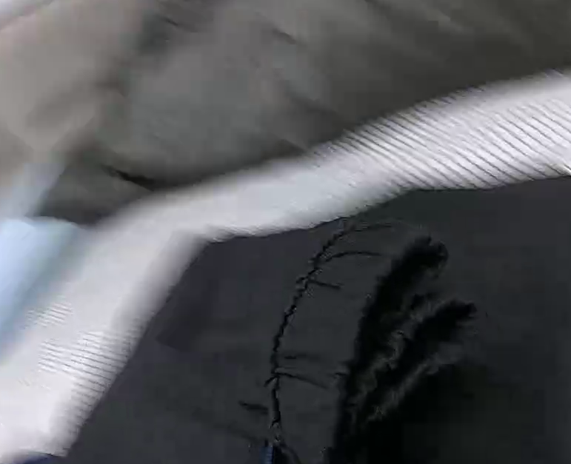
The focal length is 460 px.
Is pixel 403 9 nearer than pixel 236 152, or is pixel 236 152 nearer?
pixel 403 9

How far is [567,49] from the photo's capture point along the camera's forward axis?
0.346 m

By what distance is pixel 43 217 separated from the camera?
823mm

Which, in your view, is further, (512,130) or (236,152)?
(236,152)

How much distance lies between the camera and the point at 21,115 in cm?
120.4

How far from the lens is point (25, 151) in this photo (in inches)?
46.99

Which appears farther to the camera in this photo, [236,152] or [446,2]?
[236,152]

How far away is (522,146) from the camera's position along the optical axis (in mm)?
309

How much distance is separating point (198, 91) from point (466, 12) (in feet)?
1.168

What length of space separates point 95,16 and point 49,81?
0.383m

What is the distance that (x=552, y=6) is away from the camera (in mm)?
324

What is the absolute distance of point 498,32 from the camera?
0.364 m

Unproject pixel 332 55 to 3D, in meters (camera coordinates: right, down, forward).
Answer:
(0.046, -0.187, 0.452)

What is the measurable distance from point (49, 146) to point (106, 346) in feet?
3.495

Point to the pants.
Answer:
(344, 335)

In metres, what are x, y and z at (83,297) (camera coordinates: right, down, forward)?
(-0.264, 0.076, 0.553)

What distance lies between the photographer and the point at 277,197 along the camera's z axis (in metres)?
0.452

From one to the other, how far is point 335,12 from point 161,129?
1.021 ft
